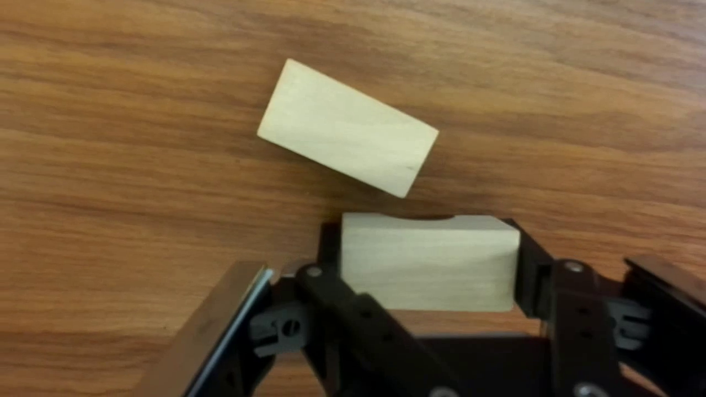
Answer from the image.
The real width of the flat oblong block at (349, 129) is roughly 30 mm.
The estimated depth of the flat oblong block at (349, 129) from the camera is 150 mm.
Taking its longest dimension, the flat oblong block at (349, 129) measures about 62 mm.
